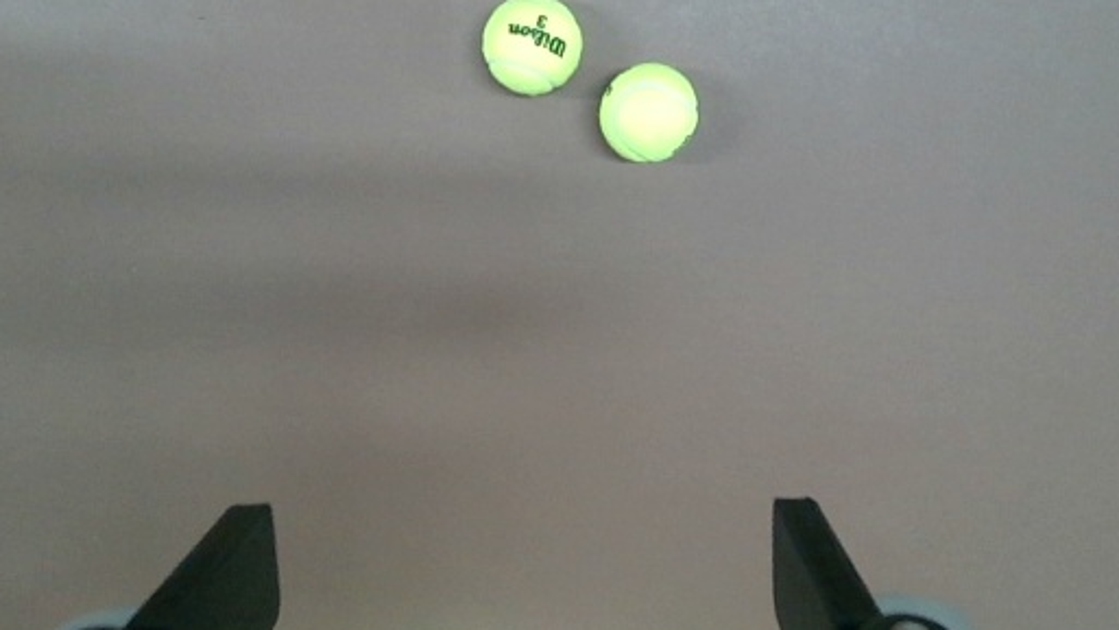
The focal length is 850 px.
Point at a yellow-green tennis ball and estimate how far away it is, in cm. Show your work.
Location: (528, 31)
Endpoints: (511, 1), (555, 89)
Size in the image = √((555 - 511)² + (89 - 1)²) = 98 px
Actual size ≈ 6.5 cm
Depth = focal length × actual size / size in the image = 850 × 6.5 / 98 = 56.4 cm
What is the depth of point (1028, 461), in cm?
65.4
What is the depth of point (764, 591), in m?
0.687
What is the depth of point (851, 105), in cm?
61.2
